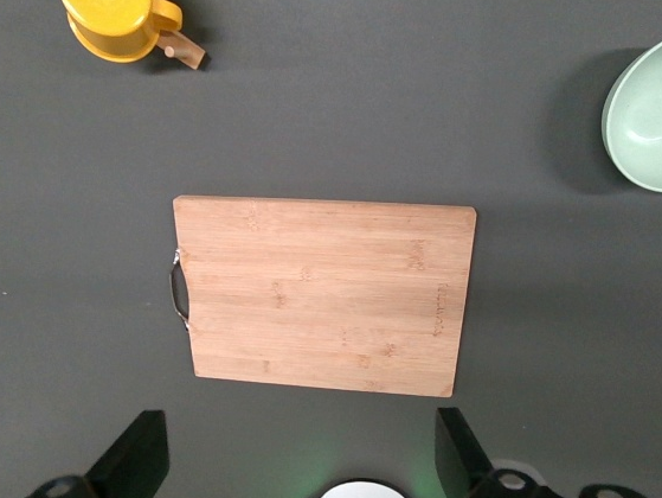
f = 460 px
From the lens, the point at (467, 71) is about 45 centimetres away.
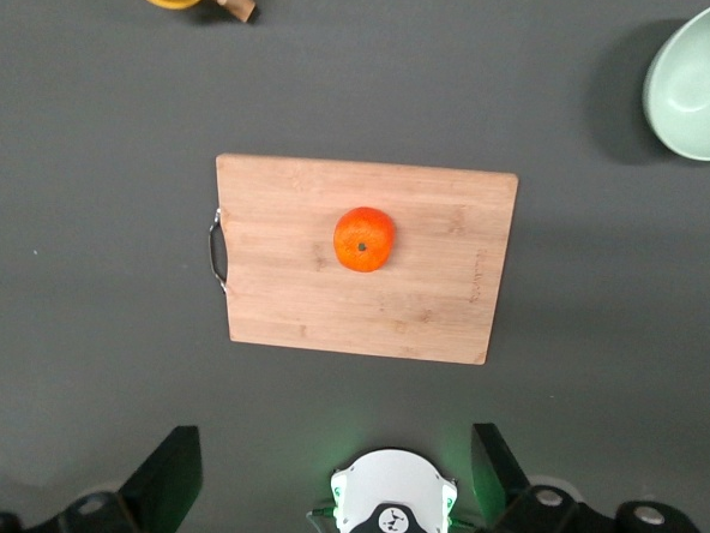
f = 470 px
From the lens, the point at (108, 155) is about 55 centimetres away.
